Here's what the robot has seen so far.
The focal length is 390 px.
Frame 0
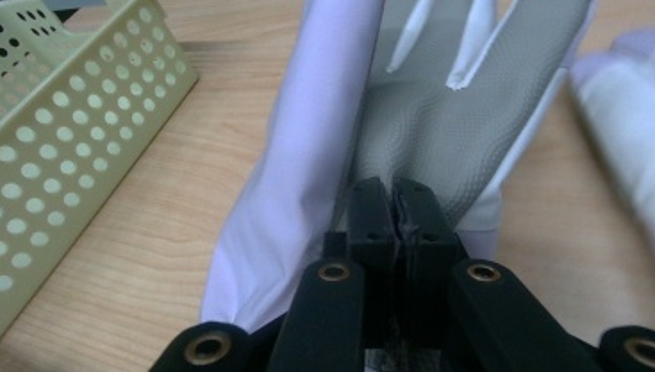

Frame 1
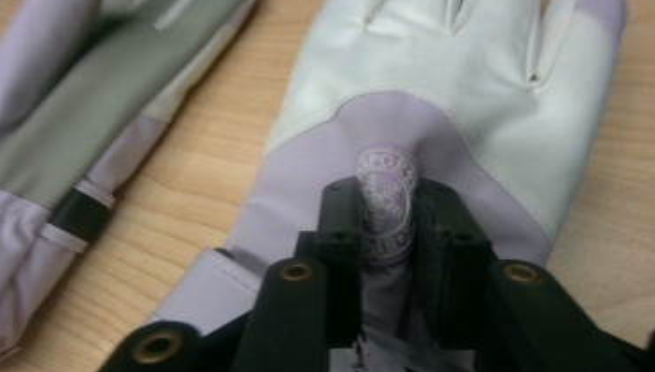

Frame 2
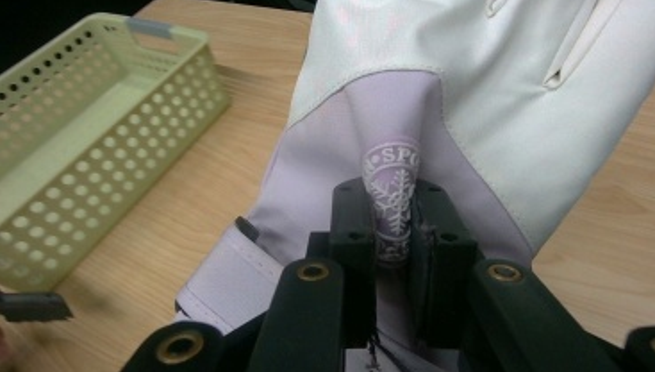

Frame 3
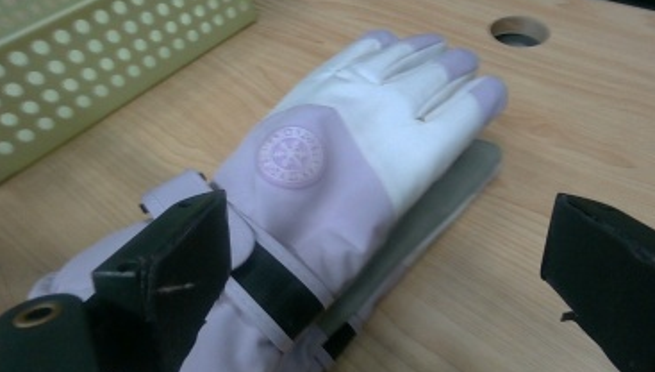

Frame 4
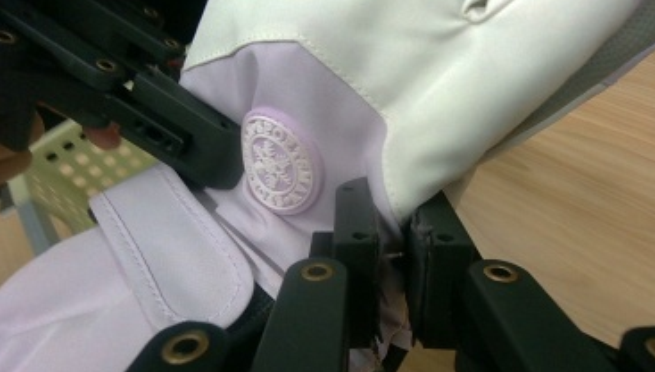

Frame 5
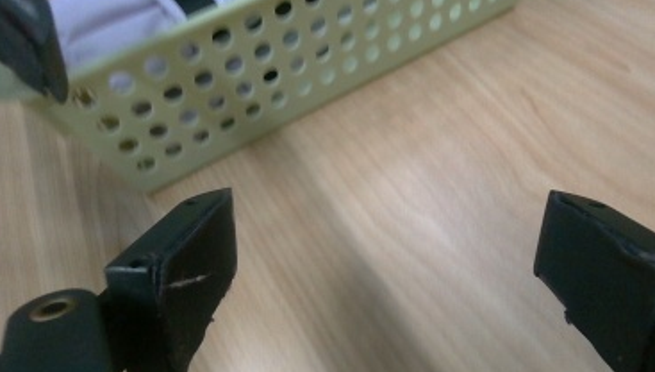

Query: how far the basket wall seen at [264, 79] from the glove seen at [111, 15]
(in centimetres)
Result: Approximately 7.5 centimetres.
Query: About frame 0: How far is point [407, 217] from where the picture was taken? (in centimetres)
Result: Approximately 8.6 centimetres.
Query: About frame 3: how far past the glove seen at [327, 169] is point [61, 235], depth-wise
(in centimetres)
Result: Approximately 8.6 centimetres.
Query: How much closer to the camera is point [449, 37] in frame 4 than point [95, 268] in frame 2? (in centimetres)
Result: 27.4 centimetres.
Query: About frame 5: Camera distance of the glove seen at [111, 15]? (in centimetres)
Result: Approximately 18.7 centimetres.
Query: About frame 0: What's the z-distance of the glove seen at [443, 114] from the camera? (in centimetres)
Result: Approximately 15.0 centimetres.
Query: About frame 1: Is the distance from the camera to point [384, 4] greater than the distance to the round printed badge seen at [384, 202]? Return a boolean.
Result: True
